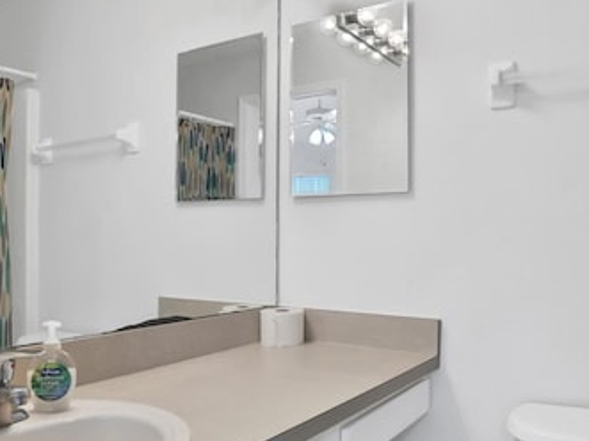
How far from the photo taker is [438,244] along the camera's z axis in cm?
155

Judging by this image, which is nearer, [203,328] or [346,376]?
[346,376]

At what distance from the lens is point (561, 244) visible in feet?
4.50

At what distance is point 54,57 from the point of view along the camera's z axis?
1.27m

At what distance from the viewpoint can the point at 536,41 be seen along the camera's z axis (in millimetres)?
1433

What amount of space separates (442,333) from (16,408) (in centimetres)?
106

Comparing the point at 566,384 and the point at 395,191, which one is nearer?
the point at 566,384

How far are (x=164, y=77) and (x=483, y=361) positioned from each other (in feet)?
3.85

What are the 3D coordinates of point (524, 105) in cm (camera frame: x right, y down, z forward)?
(60, -30, 144)

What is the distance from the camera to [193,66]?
1677 mm

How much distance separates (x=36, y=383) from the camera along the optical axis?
105 centimetres

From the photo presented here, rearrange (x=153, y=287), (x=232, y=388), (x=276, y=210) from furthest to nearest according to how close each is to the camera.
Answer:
(x=276, y=210)
(x=153, y=287)
(x=232, y=388)

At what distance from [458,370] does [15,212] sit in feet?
3.88

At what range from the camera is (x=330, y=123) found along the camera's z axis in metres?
1.77

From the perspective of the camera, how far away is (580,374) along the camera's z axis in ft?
4.38

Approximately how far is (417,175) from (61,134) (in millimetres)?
933

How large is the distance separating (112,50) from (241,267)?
741 mm

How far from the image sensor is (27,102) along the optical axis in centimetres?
124

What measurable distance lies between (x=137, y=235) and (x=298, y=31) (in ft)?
2.86

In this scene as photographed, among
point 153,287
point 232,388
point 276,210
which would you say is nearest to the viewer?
point 232,388

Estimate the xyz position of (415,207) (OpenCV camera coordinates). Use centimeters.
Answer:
(35, -4, 160)

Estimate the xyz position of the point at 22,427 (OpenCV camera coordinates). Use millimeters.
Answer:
(-481, 369, 996)

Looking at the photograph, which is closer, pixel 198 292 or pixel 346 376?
pixel 346 376
